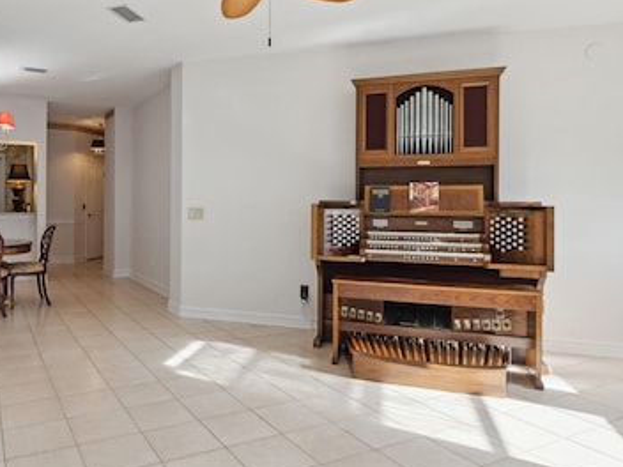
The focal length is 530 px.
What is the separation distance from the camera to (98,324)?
16.1ft

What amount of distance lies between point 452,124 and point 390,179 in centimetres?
68

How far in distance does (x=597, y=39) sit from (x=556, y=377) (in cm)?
266

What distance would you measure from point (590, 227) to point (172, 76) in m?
4.14

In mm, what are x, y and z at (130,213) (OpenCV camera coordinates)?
(-2838, -314, 7861)

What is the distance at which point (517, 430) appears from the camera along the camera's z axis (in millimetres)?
3187

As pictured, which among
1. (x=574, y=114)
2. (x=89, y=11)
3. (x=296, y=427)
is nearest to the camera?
(x=296, y=427)

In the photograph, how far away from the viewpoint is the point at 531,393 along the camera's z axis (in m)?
3.80

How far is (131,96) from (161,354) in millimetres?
4157

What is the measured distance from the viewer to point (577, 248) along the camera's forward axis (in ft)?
15.6

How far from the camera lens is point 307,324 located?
5.14 m

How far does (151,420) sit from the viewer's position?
290 centimetres

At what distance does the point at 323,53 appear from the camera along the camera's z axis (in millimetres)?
4967

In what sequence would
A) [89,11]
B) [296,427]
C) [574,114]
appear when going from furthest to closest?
[574,114] → [89,11] → [296,427]

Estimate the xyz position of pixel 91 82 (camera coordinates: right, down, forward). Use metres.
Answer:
(-2.67, -1.84, 5.94)

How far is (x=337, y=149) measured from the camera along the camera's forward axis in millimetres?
5002

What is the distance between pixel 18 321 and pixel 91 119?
15.8ft

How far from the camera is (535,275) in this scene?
3877 mm

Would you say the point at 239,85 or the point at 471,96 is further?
the point at 239,85

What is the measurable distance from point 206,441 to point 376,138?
262 cm

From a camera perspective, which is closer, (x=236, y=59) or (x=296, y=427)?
(x=296, y=427)

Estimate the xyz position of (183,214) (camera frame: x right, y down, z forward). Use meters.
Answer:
(-1.35, -0.19, 5.36)

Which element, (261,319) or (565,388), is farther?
(261,319)
